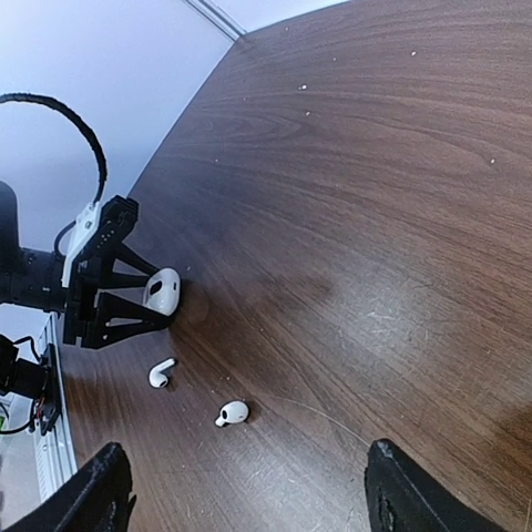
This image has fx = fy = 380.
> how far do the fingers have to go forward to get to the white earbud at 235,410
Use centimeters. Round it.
That'd be 12 centimeters.
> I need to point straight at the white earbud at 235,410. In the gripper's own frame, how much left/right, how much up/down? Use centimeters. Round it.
Move the gripper 1 centimeter left and 10 centimeters down.
